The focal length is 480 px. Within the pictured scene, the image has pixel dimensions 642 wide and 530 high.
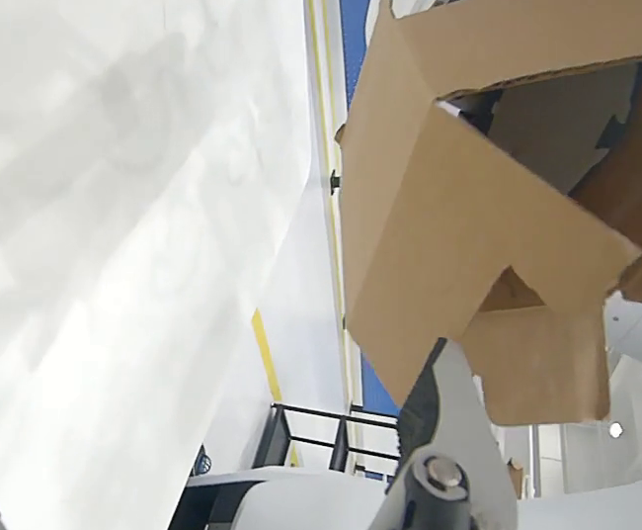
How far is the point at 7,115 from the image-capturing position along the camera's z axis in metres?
0.17

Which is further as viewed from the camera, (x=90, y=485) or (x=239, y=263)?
(x=239, y=263)

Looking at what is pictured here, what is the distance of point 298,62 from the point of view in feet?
2.00

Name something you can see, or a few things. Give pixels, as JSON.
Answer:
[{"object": "carton", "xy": [473, 208]}]

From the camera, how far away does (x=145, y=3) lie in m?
0.27

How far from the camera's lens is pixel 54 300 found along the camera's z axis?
0.20 meters

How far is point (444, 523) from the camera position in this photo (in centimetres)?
7.9

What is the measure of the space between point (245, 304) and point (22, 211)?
1.041 feet

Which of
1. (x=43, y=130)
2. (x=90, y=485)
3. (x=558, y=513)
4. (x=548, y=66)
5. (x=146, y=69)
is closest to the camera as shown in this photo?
(x=548, y=66)

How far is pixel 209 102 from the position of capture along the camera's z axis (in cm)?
36.2

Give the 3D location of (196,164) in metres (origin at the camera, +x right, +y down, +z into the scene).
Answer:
(-0.090, -0.074, 0.345)

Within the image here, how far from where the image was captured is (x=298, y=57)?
607 mm

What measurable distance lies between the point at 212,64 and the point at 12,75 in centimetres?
21.0

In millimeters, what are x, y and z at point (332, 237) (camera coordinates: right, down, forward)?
(77, -203, 3822)

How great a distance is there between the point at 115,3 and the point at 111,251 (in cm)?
12.8

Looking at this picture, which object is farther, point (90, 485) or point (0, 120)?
point (90, 485)

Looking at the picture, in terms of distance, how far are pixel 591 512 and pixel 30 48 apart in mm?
524

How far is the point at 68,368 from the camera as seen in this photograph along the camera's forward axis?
8.30 inches
